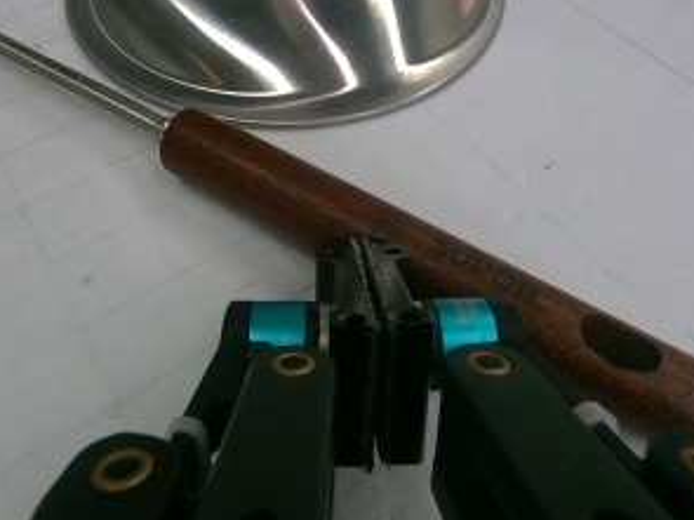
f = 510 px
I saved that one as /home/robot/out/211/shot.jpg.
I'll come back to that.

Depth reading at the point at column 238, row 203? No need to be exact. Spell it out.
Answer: twelve centimetres
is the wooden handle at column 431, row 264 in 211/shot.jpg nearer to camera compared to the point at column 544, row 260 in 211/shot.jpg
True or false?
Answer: true
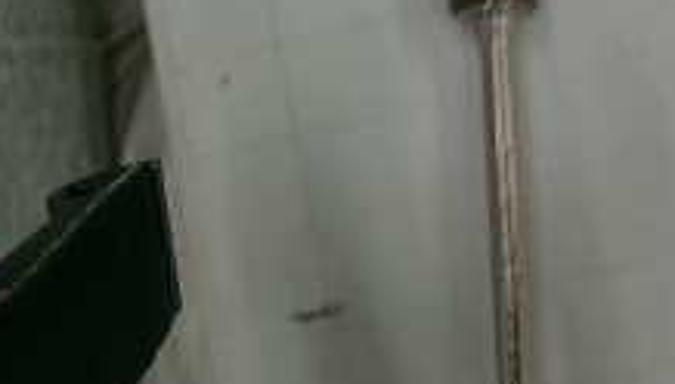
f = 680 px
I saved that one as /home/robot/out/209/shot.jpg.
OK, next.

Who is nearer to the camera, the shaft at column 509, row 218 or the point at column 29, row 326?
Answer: the point at column 29, row 326
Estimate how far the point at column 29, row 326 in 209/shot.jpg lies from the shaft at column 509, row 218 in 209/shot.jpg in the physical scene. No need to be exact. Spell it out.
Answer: nine centimetres
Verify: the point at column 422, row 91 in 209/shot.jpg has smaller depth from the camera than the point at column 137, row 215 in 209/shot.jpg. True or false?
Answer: false
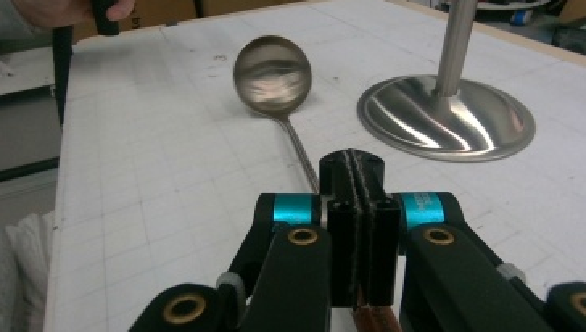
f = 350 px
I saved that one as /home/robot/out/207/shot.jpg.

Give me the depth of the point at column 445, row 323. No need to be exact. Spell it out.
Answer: five centimetres
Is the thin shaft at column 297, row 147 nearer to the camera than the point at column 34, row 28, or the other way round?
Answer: the thin shaft at column 297, row 147
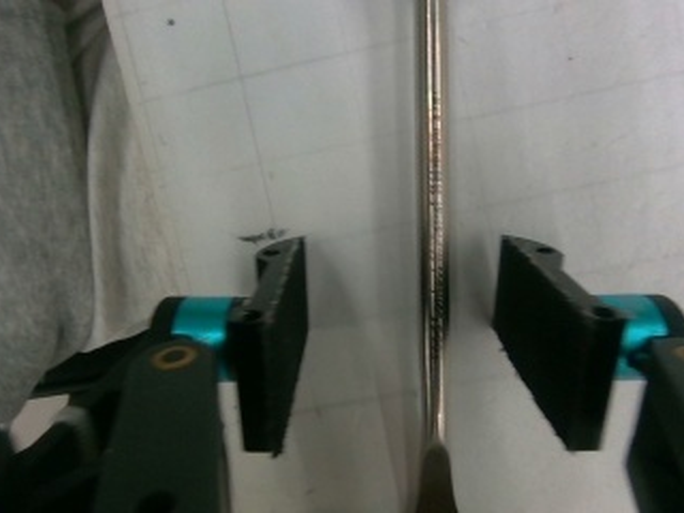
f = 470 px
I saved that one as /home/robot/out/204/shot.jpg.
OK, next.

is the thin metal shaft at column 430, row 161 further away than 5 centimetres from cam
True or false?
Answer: true
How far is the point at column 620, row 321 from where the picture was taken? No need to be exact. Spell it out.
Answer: six centimetres
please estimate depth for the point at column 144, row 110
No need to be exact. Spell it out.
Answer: eleven centimetres
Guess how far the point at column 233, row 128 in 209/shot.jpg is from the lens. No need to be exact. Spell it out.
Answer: fourteen centimetres
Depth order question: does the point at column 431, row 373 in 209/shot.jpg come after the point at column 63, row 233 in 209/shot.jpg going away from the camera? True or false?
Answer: true
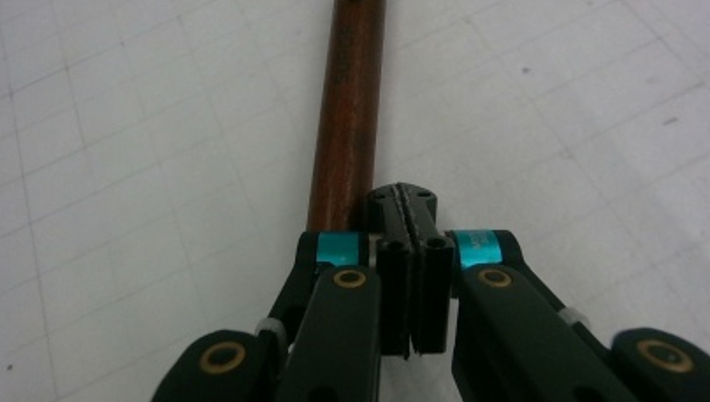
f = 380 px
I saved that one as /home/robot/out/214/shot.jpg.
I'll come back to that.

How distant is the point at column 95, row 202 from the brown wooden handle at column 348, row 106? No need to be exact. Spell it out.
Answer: ten centimetres
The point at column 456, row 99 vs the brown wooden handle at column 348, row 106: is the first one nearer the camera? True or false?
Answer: false
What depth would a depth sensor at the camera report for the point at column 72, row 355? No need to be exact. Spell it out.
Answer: eleven centimetres
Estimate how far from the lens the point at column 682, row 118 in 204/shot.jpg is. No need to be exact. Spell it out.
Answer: ten centimetres
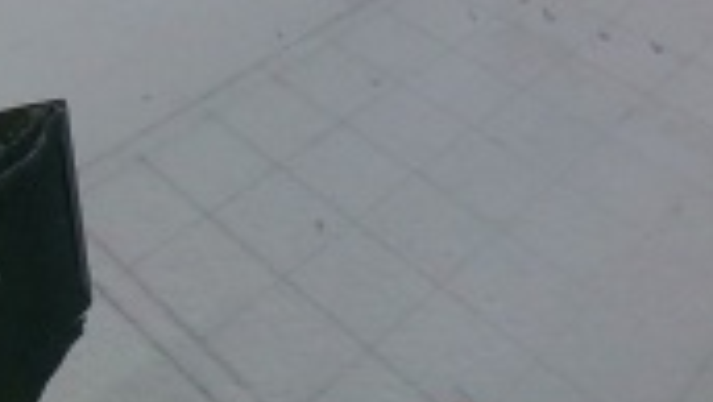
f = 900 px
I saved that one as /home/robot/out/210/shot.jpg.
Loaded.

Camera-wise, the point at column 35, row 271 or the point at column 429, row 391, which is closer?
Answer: the point at column 35, row 271
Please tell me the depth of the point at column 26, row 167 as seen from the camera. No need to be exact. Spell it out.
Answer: eight centimetres
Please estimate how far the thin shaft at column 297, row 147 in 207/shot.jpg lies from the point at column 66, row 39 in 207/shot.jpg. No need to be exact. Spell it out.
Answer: forty centimetres
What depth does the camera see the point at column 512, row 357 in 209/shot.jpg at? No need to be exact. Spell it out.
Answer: thirteen centimetres
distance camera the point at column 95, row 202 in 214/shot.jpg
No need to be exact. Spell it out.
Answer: thirteen centimetres
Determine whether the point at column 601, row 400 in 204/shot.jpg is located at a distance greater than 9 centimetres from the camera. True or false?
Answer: false
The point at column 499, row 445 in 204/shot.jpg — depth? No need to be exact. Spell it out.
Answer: eleven centimetres
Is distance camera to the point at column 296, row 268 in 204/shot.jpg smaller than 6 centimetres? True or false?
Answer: false
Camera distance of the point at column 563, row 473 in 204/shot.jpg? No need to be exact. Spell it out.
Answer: eleven centimetres
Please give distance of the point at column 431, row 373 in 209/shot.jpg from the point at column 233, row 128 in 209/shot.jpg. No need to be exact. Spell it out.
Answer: six centimetres
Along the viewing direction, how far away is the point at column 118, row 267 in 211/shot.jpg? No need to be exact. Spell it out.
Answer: eleven centimetres
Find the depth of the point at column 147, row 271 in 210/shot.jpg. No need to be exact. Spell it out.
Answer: eighteen centimetres
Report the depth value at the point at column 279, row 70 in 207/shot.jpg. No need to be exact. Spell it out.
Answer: thirty centimetres
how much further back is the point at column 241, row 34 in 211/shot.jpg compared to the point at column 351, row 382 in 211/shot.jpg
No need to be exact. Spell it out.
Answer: seven centimetres
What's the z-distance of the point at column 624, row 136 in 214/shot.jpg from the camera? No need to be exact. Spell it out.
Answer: eleven centimetres
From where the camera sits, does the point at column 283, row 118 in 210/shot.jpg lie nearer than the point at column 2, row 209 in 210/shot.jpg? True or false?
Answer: false
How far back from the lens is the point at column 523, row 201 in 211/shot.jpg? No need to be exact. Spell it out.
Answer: thirteen centimetres
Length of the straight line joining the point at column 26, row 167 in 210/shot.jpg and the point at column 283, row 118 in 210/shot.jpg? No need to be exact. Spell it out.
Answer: thirteen centimetres
